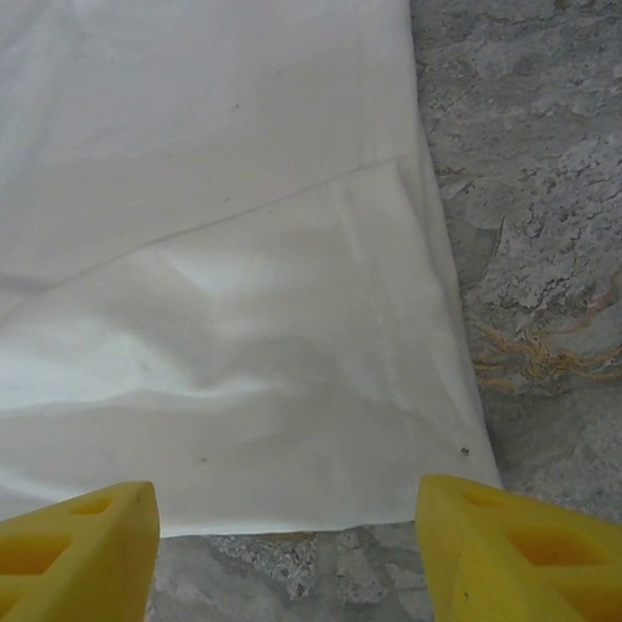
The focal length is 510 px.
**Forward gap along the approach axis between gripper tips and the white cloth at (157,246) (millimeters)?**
Still 110 millimeters.

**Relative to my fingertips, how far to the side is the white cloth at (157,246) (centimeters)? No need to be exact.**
5 centimeters to the left, approximately.

